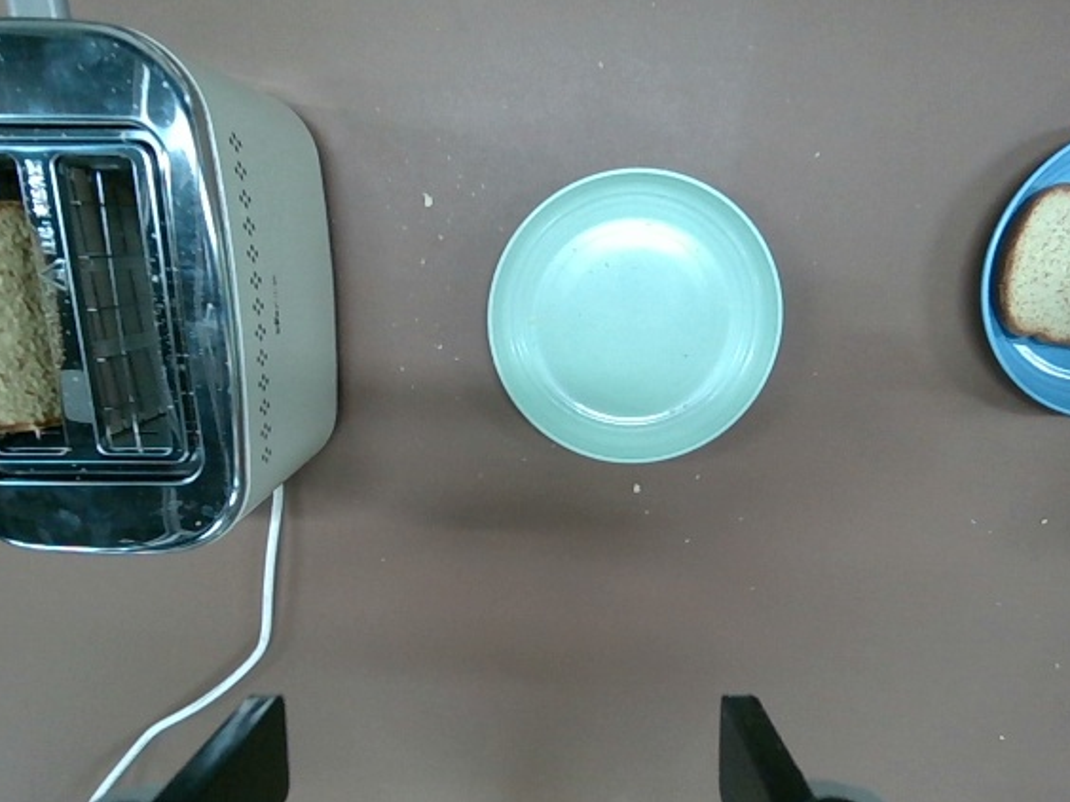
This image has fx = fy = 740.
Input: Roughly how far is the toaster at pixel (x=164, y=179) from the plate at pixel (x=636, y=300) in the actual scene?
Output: I'd say 29.8 centimetres.
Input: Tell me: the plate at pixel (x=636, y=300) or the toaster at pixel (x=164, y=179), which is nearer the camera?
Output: Looks like the toaster.
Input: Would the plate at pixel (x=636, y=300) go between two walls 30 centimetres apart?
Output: yes
